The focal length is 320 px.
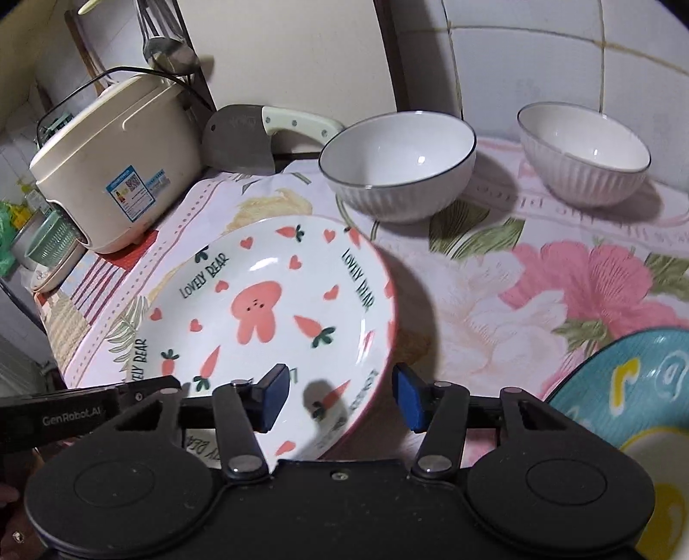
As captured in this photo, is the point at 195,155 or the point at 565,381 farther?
the point at 195,155

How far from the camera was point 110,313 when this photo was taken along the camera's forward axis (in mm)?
309

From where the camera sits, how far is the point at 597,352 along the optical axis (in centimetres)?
10.6

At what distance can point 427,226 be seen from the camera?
0.773 ft

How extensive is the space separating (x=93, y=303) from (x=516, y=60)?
568 mm

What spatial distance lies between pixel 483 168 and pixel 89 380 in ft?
1.480

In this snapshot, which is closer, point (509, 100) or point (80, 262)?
point (509, 100)

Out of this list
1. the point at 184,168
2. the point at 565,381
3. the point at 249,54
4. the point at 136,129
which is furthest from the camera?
the point at 184,168

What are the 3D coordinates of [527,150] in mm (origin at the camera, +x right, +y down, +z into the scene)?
(144, -113, 196)

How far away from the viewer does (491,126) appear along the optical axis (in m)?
0.277

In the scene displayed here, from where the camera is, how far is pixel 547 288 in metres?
0.173

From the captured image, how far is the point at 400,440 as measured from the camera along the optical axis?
0.152 m

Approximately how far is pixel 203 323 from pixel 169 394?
16.3 centimetres

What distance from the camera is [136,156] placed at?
327mm

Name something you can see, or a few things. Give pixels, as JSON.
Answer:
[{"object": "green basket", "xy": [52, 241]}, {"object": "blue patterned plate", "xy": [629, 388]}]

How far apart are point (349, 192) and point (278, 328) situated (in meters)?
0.101

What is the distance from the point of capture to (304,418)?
0.167 metres

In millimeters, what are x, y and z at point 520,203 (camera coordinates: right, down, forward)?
(146, -77, 221)
